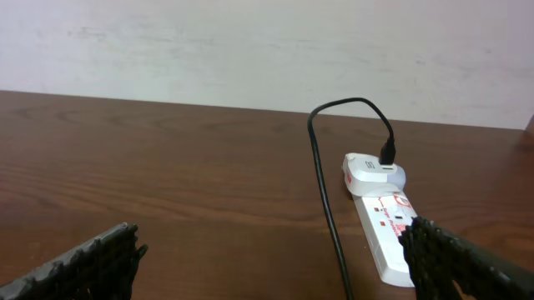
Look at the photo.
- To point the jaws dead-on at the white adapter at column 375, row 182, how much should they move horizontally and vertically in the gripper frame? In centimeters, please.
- Move 13.4 cm right and 10.2 cm down.
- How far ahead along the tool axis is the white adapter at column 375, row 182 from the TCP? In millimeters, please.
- Close to 211 mm.
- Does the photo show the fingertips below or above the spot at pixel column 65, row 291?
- In the photo, the fingertips are above the spot at pixel column 65, row 291.
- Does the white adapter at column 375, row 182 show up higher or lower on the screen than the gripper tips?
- The white adapter at column 375, row 182 is higher in the photo.
